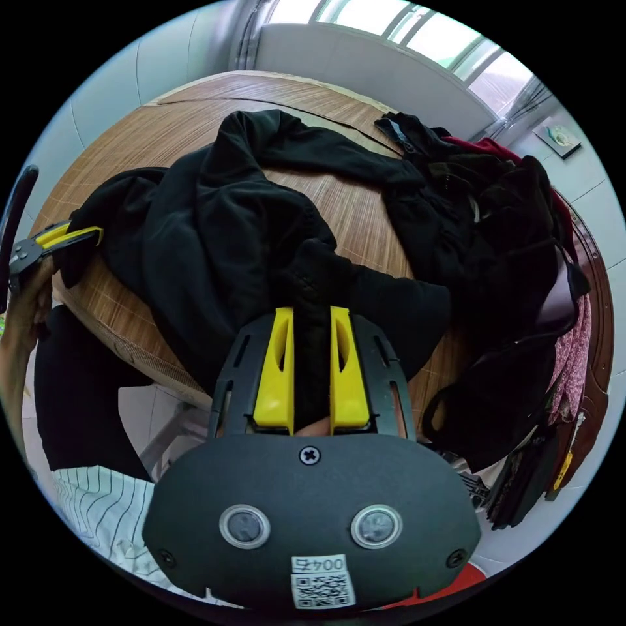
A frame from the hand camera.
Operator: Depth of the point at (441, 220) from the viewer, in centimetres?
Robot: 31.3cm
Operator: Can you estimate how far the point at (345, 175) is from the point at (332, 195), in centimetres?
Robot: 8.0cm
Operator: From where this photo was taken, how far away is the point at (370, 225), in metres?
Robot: 0.293m
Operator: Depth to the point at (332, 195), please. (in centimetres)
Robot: 28.3cm
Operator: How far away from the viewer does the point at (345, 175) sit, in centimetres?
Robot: 30.1cm
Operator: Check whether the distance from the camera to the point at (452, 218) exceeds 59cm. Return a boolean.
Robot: False
